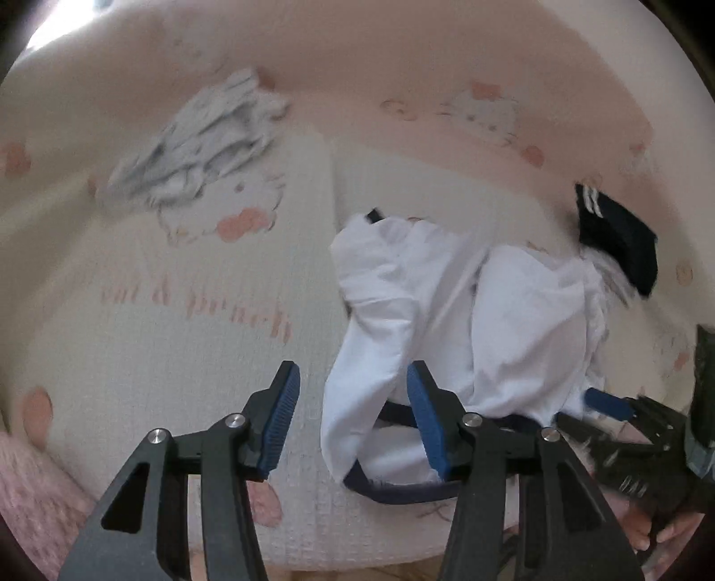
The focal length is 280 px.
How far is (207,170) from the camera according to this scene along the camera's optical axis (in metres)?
0.245

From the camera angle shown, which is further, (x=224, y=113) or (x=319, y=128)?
(x=319, y=128)

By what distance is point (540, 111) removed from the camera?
0.420 m

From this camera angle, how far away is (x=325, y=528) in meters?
0.133

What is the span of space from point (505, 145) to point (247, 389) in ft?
2.274

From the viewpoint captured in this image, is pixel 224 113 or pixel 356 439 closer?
pixel 356 439

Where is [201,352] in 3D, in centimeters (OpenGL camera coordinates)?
(-10.9, -3.9, -17.3)

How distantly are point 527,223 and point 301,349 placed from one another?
377 millimetres

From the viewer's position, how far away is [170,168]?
0.767 feet

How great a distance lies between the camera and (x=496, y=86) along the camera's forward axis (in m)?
0.404

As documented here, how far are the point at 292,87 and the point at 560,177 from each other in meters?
0.693

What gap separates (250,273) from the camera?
0.695 ft

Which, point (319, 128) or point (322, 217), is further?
point (319, 128)

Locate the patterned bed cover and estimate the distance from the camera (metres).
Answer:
[156,313], 0.177 metres

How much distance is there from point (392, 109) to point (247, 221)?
401 millimetres

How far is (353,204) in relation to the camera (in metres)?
0.276

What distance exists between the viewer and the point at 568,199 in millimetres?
478

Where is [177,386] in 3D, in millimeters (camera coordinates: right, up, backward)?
(-123, -61, -157)

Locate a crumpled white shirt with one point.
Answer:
(451, 308)
